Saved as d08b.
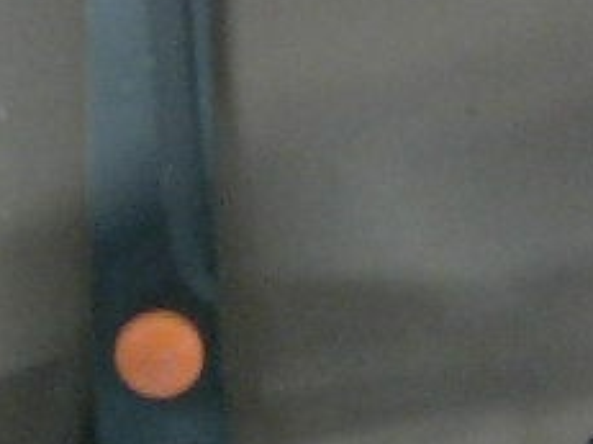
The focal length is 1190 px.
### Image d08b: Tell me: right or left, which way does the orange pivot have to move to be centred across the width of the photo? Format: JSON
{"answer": "right"}

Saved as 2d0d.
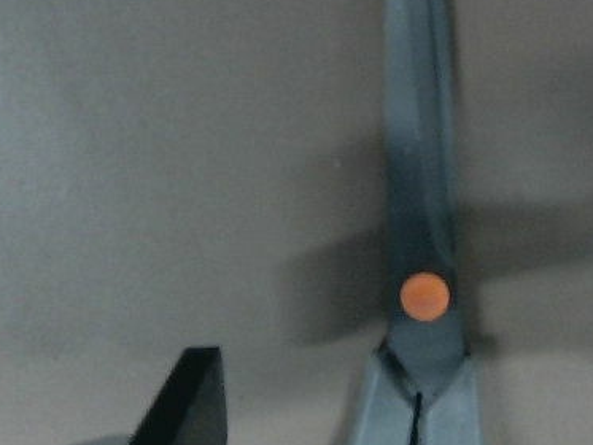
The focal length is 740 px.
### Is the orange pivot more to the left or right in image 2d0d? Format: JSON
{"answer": "right"}

